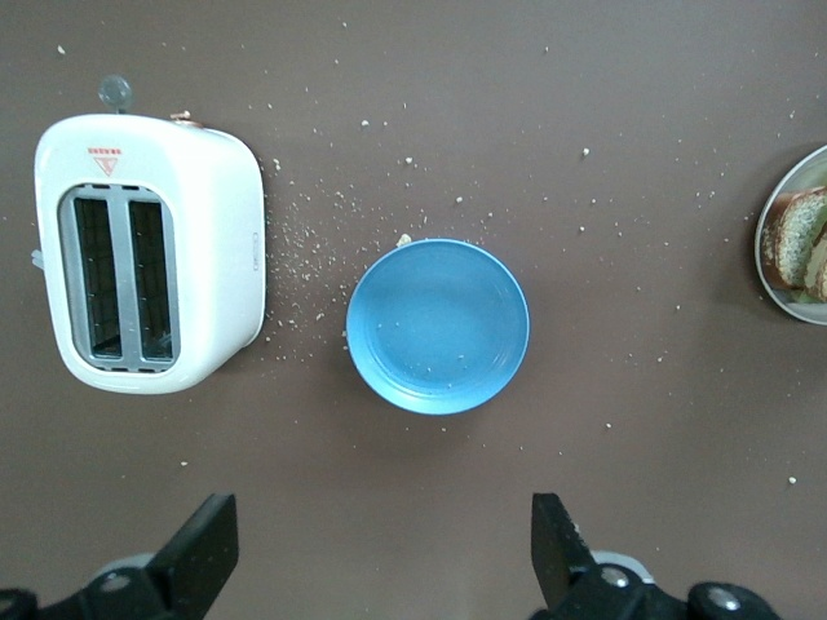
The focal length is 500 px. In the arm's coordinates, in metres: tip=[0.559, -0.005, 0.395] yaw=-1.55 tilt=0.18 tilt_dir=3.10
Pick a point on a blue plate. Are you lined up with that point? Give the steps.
Blue plate: at (437, 313)
Going straight down, the gripper lands at: (411, 276)
Gap right in the image ≈ 0.027 m
Gap up in the image ≈ -0.042 m
Image right, in the arm's axes = (cos(yaw), sin(yaw)) = (cos(-1.55), sin(-1.55)) = (0.021, -1.000)
Image up, in the arm's axes = (-sin(yaw), cos(yaw)) = (1.000, 0.021)
Move = gap right · image right + gap up · image up = 0.027 · (0.021, -1.000) + (-0.042) · (1.000, 0.021) = (-0.041, -0.028) m
Target = tip + move = (0.559, -0.005) + (-0.041, -0.028) = (0.518, -0.033) m
Length of the move = √((-0.041)² + (-0.028)²) = 0.050 m
Lined up (within 0.02 m)? 0.050 ≥ 0.02, so no
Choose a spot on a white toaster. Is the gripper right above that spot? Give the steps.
White toaster: at (150, 203)
Going straight down, the gripper lands at: (411, 276)
Gap right in the image ≈ -0.193 m
Gap up in the image ≈ 0.089 m
Image right, in the arm's axes = (cos(yaw), sin(yaw)) = (cos(-1.55), sin(-1.55)) = (0.021, -1.000)
Image up, in the arm's axes = (-sin(yaw), cos(yaw)) = (1.000, 0.021)
Move = gap right · image right + gap up · image up = -0.193 · (0.021, -1.000) + 0.089 · (1.000, 0.021) = (0.085, 0.195) m
Target = tip + move = (0.559, -0.005) + (0.085, 0.195) = (0.644, 0.190) m
Length of the move = √(0.085² + 0.195²) = 0.213 m
Lined up (within 0.02 m)? 0.213 ≥ 0.02, so no
